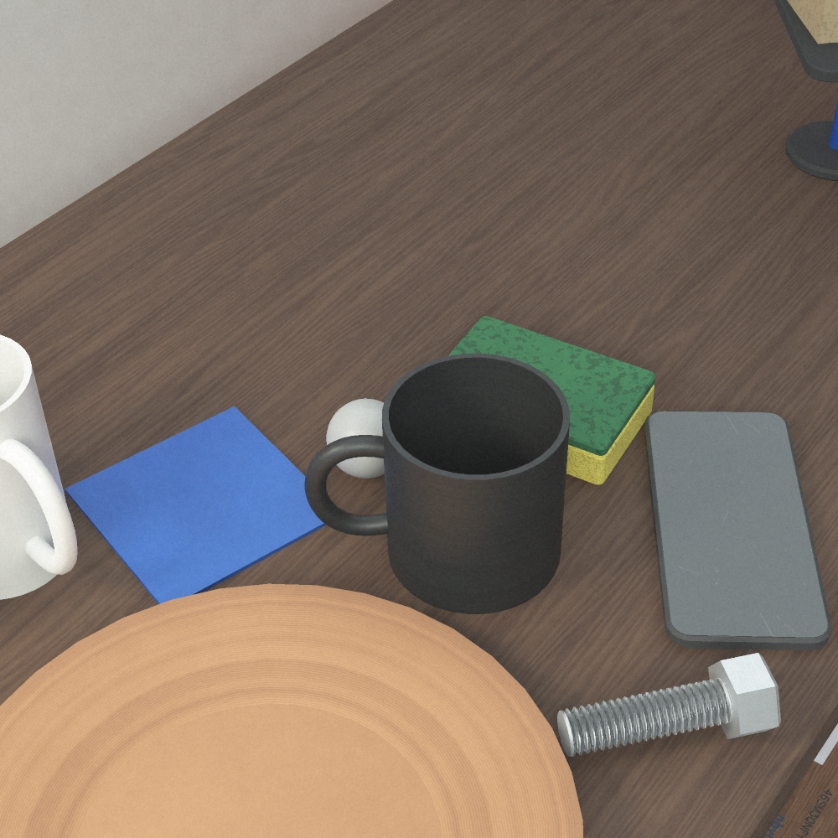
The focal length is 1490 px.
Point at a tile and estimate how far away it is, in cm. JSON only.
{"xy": [199, 506], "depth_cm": 73.7}
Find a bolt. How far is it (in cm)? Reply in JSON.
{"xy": [682, 708], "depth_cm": 61.7}
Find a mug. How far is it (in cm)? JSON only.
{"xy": [17, 499], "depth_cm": 66.4}
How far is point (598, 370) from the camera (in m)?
0.770
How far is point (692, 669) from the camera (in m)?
0.661
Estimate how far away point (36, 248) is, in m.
0.904
